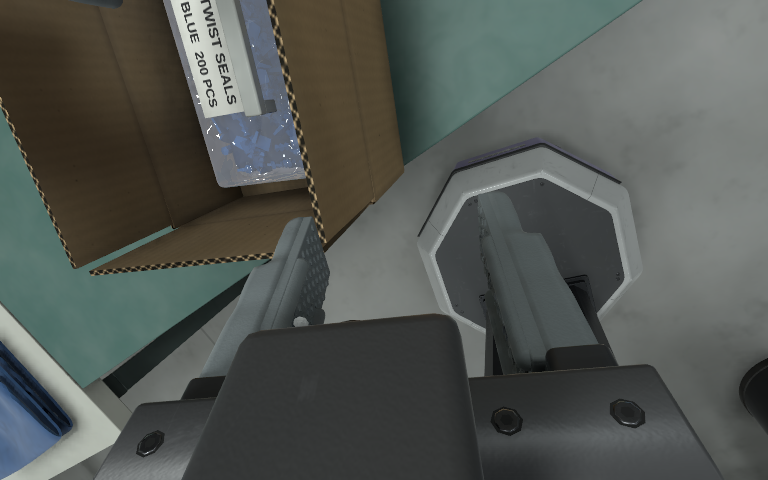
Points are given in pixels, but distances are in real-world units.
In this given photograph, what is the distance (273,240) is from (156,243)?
0.369 feet

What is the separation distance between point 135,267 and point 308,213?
11.1cm

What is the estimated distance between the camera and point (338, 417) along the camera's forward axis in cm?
4.5

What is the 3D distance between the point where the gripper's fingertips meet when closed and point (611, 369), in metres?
0.098

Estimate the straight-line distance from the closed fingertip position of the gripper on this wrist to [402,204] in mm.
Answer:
1084

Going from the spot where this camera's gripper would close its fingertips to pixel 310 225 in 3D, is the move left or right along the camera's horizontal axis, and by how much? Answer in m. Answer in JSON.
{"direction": "left", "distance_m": 0.033}

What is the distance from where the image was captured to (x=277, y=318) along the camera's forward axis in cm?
10.9

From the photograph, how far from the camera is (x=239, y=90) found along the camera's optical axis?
0.967ft

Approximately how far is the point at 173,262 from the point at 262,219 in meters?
0.075

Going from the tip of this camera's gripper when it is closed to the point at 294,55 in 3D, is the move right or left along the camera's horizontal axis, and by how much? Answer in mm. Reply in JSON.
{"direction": "left", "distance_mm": 46}

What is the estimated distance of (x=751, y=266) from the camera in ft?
3.490

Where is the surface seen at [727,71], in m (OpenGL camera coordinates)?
(0.782, 0.384, -0.930)

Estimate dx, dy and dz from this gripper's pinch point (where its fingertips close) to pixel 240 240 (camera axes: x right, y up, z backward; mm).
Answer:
(-96, -2, -98)

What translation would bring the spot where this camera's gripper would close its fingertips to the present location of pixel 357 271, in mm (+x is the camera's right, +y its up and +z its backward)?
(-94, -107, -1202)

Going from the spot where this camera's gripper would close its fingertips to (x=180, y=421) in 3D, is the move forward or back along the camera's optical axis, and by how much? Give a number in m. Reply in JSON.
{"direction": "back", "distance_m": 0.084}

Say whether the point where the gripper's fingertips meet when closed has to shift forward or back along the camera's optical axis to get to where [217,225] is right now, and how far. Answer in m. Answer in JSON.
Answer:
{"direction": "forward", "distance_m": 0.153}

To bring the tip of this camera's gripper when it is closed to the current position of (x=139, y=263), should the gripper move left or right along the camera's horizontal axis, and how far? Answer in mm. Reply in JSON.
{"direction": "left", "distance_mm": 157}

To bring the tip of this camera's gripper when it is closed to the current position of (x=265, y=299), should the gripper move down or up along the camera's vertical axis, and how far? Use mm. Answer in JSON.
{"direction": "down", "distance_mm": 18}

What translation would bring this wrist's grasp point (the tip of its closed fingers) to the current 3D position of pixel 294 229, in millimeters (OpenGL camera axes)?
(-38, 2, 12)

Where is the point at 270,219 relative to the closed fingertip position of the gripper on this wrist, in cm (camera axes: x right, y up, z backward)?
(-8.7, 1.3, -13.6)
